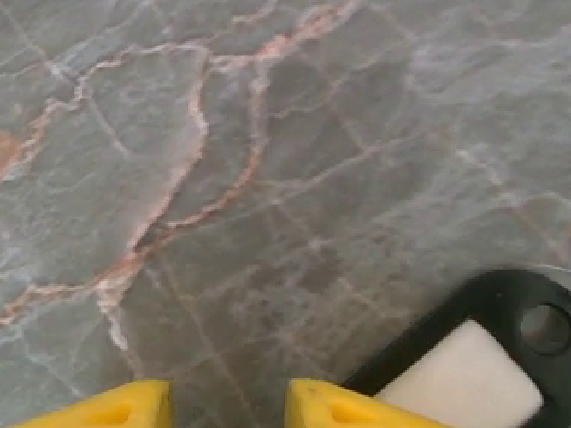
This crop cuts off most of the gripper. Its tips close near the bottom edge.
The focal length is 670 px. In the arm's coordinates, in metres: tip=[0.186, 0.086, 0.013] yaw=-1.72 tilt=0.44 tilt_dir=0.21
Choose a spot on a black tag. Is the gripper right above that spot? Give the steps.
Black tag: at (488, 370)
Where the gripper would land: (236, 398)
Offset right in the image ≈ 0.035 m
Offset up in the image ≈ 0.007 m
Image right, in the arm's axes = (cos(yaw), sin(yaw)) = (cos(-1.72), sin(-1.72)) = (-0.149, -0.989)
Image up, in the arm's axes = (-sin(yaw), cos(yaw)) = (0.989, -0.149)
Move = offset right × image right + offset up × image up = 0.035 × (-0.149, -0.989) + 0.007 × (0.989, -0.149) = (0.002, -0.036) m
Target = tip + move = (0.186, 0.086) + (0.002, -0.036) = (0.188, 0.050) m
Distance to move = √(0.002² + (-0.036)²) = 0.036 m
Lined up (within 0.02 m)? 0.036 ≥ 0.02, so no
